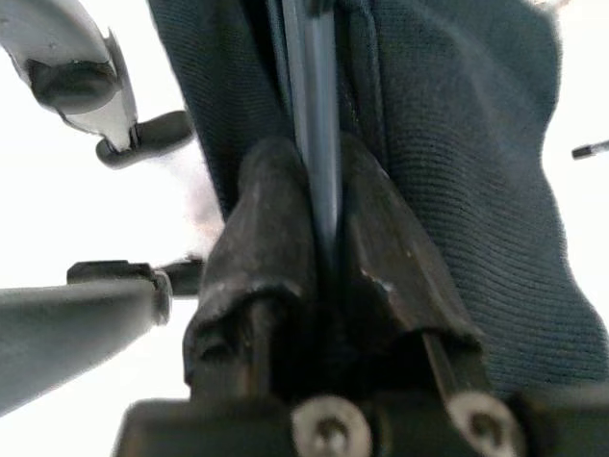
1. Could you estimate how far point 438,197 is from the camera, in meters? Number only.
0.084
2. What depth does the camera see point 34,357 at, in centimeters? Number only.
24.2
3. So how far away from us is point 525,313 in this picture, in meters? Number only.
0.082
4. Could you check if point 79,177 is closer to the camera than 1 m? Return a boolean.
true
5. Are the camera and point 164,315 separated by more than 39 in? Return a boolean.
false
